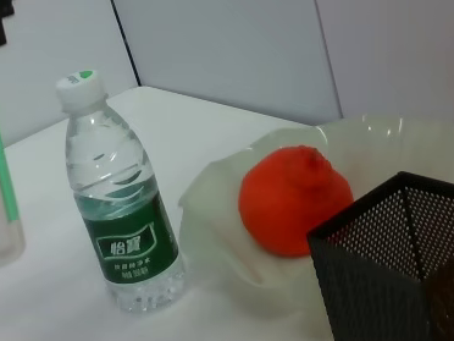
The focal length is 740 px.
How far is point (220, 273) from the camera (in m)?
0.56
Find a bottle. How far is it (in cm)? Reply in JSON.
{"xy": [106, 161], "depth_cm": 50.4}
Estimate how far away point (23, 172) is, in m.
0.89
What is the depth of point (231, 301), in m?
0.52
